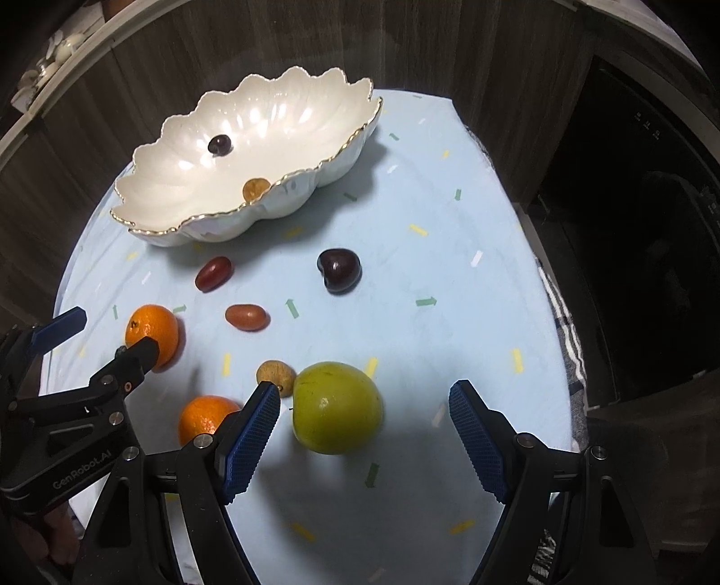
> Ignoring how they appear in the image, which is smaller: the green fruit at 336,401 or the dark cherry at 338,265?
dark cherry
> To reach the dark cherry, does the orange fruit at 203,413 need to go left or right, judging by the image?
right
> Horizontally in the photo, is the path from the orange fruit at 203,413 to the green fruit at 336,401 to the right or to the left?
right
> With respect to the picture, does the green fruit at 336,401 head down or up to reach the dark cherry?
up
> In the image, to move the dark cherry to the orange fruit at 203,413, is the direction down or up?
down
